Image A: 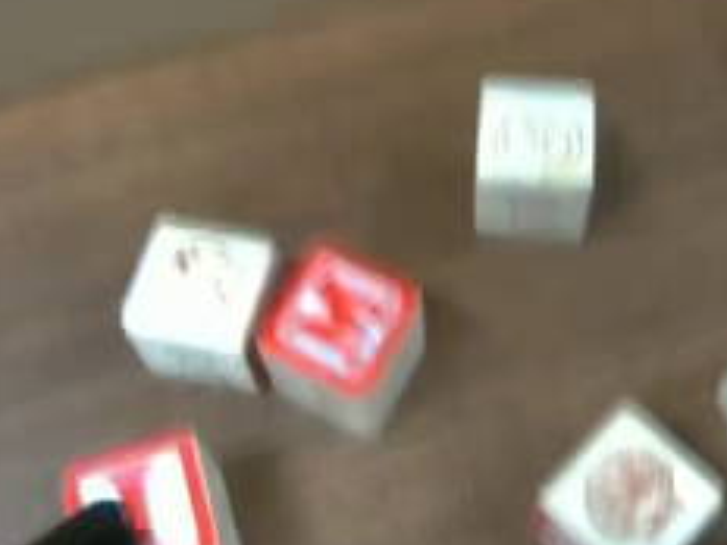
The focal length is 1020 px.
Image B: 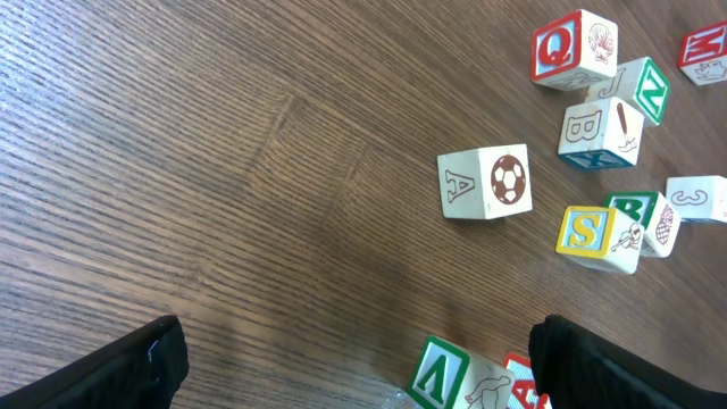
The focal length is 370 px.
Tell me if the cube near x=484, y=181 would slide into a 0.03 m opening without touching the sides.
No.
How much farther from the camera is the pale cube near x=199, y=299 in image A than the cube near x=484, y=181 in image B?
0.089 m.
